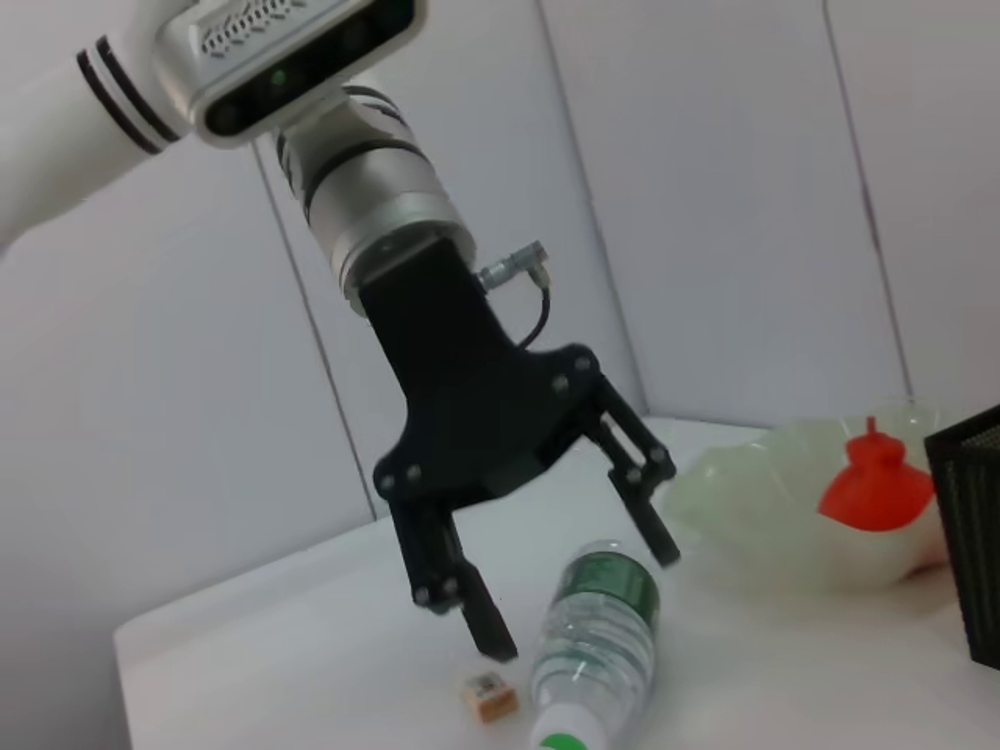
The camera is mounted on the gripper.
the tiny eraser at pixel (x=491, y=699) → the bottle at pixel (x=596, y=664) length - 95 mm.
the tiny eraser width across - 24 mm.
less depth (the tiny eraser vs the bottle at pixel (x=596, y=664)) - The bottle.
